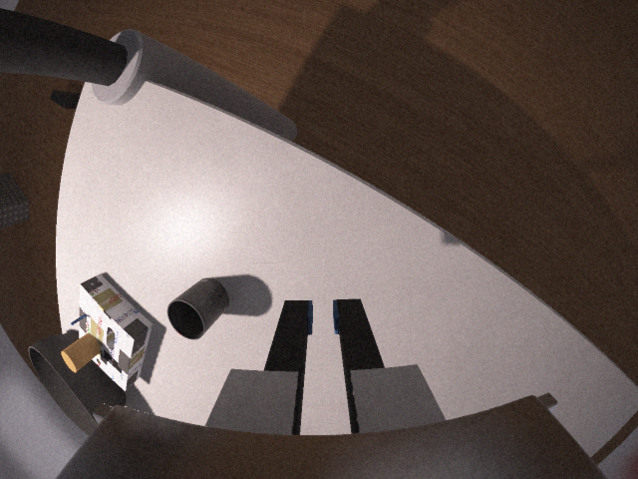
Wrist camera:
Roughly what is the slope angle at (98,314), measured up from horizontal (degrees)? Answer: about 0°
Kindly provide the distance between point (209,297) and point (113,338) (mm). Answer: about 209 millimeters
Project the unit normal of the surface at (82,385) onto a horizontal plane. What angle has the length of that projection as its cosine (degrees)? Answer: about 6°
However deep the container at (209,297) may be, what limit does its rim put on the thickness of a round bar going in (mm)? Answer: about 38 millimeters
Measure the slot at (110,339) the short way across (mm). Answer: about 16 millimeters
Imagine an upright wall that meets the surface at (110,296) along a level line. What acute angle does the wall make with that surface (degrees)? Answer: about 0°
